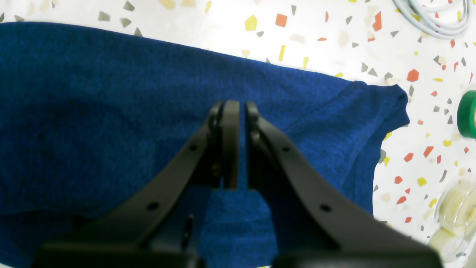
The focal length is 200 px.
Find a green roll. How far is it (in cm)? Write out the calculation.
Pixel: (468, 113)
Endpoints: (466, 92), (466, 137)
Apparent size = 137 - 92 = 45 px
Physical size ≈ 4.8 cm
Distance = focal length · physical size / apparent size = 200 · 4.8 / 45 = 21.3 cm
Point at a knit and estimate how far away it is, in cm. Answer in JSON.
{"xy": [93, 123], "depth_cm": 13.0}
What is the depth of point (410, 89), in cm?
19.6
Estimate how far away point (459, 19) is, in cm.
19.4
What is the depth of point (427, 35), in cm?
19.0
